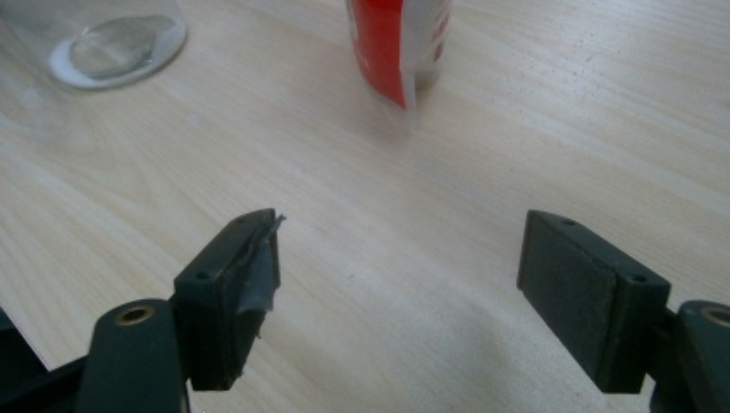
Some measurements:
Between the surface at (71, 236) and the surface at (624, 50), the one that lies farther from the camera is the surface at (624, 50).
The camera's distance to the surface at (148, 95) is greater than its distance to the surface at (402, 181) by 1.6 in.
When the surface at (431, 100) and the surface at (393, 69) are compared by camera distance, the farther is the surface at (431, 100).
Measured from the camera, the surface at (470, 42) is 7.9 in away.
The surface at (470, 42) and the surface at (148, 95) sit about 7.0 in from each other.
